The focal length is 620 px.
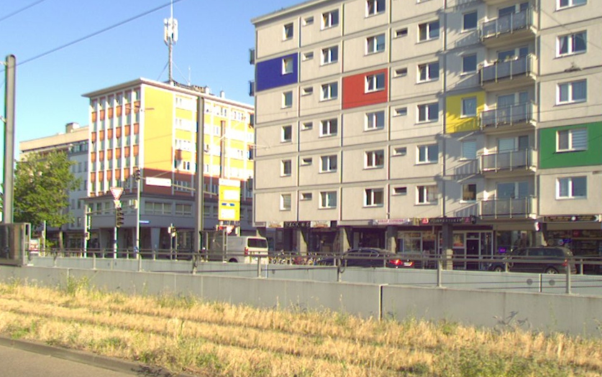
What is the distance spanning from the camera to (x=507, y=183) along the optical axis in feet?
131

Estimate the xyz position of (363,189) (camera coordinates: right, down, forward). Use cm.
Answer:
(468, 9, 4649)

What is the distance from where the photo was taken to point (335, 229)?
51205 millimetres

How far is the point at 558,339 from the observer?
827 centimetres

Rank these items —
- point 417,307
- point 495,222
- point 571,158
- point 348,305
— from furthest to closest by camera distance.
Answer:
1. point 495,222
2. point 571,158
3. point 348,305
4. point 417,307

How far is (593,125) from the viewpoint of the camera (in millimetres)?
36232

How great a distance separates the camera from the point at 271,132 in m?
53.2

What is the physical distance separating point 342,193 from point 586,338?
39.7 m

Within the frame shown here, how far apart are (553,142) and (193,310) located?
3132cm

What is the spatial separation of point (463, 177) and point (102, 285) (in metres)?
30.5

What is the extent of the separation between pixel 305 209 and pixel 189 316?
1525 inches

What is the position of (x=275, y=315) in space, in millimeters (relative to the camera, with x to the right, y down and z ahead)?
(-455, 2223, 11029)

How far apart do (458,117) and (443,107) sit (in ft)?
4.67

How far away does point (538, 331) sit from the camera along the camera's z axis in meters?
8.57

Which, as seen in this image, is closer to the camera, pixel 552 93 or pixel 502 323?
pixel 502 323

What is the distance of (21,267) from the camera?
18428mm

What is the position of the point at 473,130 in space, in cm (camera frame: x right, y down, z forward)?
(1139, -363, 4103)

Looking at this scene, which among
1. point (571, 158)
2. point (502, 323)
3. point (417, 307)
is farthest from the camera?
point (571, 158)

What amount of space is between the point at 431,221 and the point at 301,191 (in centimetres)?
1235

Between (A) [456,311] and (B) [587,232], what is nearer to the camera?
(A) [456,311]

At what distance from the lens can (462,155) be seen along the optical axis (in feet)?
137

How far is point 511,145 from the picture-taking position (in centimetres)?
4012

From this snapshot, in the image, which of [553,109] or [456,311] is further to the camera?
[553,109]
